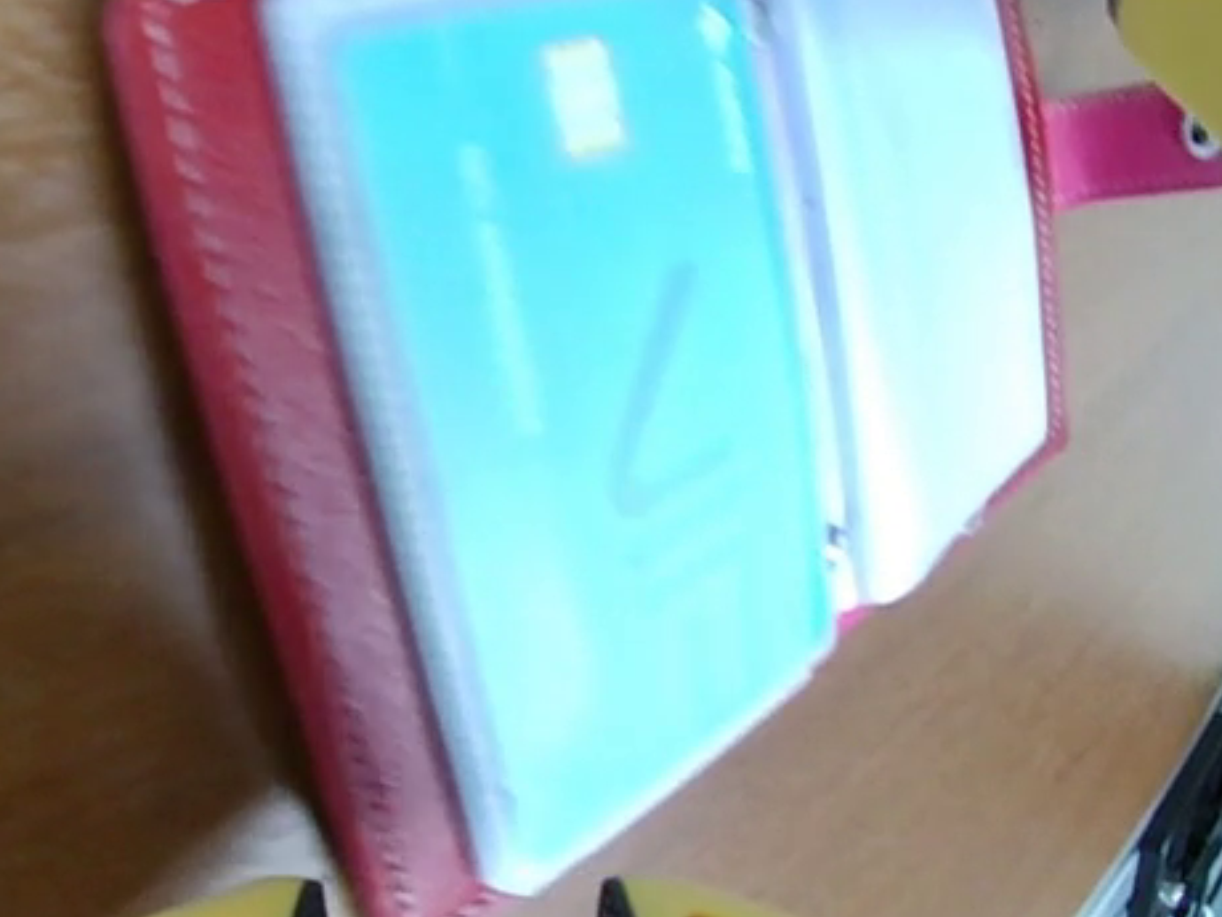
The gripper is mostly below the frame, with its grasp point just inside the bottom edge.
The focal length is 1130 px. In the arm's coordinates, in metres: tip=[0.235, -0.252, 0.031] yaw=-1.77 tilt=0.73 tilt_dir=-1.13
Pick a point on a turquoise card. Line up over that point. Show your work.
Turquoise card: pixel (580, 365)
Where the gripper would land: (419, 842)
Error right in the image ≈ 0.016 m
Error up in the image ≈ 0.046 m
Image right, in the arm's axes = (cos(yaw), sin(yaw)) = (cos(-1.77), sin(-1.77)) = (-0.198, -0.980)
Image up, in the arm's axes = (-sin(yaw), cos(yaw)) = (0.980, -0.198)
Move = error right * image right + error up * image up = 0.016 * (-0.198, -0.980) + 0.046 * (0.980, -0.198) = (0.042, -0.025) m
Goal = tip + move = (0.235, -0.252) + (0.042, -0.025) = (0.277, -0.277) m
Length of the move = sqrt(0.042^2 + (-0.025)^2) = 0.049 m
Already lined up (within 0.02 m)? 0.049 >= 0.02, so no
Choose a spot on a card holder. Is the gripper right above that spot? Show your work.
Card holder: pixel (240, 309)
Where the gripper would land: (419, 842)
Error right in the image ≈ -0.017 m
Error up in the image ≈ 0.052 m
Image right, in the arm's axes = (cos(yaw), sin(yaw)) = (cos(-1.77), sin(-1.77)) = (-0.198, -0.980)
Image up, in the arm's axes = (-sin(yaw), cos(yaw)) = (0.980, -0.198)
Move = error right * image right + error up * image up = -0.017 * (-0.198, -0.980) + 0.052 * (0.980, -0.198) = (0.054, 0.006) m
Goal = tip + move = (0.235, -0.252) + (0.054, 0.006) = (0.289, -0.246) m
Length of the move = sqrt(0.054^2 + 0.006^2) = 0.054 m
Lined up (within 0.02 m)? 0.054 >= 0.02, so no
